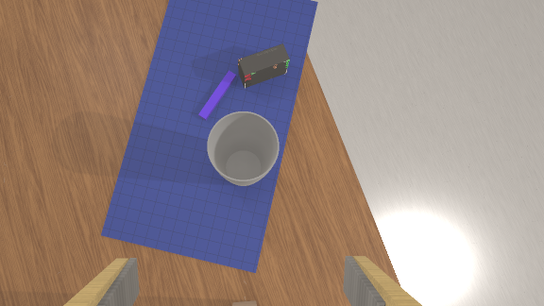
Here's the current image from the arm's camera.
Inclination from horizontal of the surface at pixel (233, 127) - 84 deg
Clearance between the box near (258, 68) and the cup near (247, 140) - 3.6in
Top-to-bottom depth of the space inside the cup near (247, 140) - 4.9in
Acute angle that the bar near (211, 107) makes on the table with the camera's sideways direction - 58 deg
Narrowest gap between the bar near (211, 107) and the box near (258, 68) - 0.2in
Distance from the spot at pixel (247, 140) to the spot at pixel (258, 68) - 4.2in
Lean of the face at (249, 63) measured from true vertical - 90 deg
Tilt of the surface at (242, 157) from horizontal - 0 deg
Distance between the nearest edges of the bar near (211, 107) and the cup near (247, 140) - 2.6in
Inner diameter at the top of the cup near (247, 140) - 3.2in
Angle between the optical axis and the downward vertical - 15 deg
